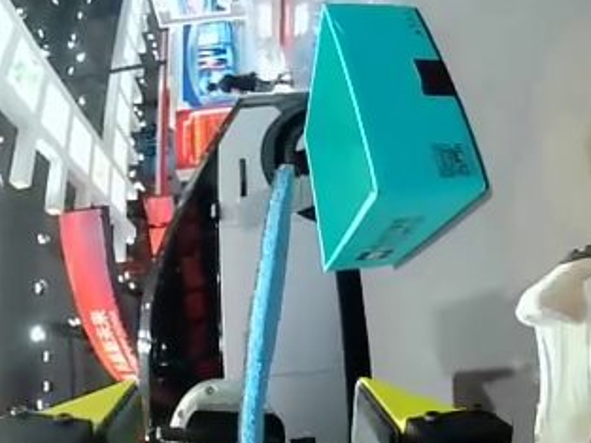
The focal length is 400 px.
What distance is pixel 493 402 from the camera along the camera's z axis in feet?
1.324

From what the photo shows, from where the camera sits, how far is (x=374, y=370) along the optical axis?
3.006 feet

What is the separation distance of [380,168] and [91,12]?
29.342ft

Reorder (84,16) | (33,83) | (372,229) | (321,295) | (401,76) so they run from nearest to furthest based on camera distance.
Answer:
(401,76)
(372,229)
(321,295)
(33,83)
(84,16)

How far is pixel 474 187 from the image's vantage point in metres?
0.420

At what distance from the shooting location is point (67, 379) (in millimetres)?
5681

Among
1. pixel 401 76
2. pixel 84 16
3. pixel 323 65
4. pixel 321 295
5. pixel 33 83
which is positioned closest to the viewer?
pixel 401 76

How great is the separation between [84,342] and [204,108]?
4794mm

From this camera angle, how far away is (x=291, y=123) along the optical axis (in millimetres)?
3145

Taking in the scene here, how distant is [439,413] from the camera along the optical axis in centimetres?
8.6

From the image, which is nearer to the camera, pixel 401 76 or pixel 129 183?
pixel 401 76

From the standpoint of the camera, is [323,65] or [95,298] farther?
[95,298]

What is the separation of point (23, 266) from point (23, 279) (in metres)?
0.216

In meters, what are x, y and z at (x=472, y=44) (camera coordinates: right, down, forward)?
(0.210, -0.205, 0.401)

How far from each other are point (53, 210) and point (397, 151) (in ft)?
23.232

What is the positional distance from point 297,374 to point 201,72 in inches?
249.50

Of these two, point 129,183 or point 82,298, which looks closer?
point 82,298

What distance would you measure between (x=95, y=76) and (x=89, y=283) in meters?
4.183

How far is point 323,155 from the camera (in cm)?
82.4

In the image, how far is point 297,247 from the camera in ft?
9.340

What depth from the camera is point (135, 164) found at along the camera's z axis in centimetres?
728.1

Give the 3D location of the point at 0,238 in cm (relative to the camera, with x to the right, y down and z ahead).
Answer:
(-453.2, 21.1, 499.4)

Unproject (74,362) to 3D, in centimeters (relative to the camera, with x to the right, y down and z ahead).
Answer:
(-377.3, 244.2, 584.8)
